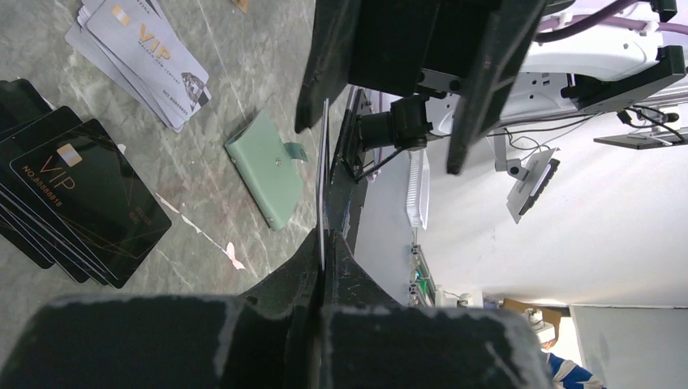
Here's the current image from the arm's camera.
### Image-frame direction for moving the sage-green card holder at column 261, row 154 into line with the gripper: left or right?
Right

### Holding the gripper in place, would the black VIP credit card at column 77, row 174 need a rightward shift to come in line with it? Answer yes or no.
Yes

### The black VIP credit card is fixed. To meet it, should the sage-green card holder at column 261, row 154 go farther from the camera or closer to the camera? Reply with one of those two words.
Closer

